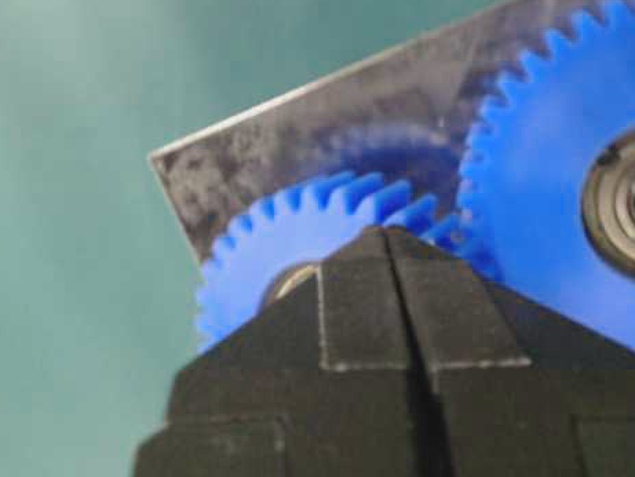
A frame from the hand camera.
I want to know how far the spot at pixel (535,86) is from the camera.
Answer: 17.3 cm
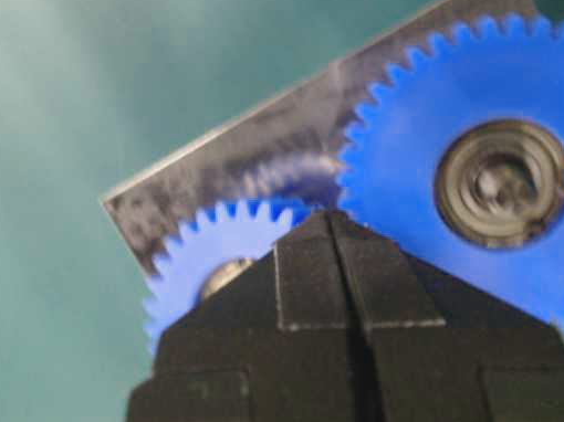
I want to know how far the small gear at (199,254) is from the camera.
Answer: 19.2 cm
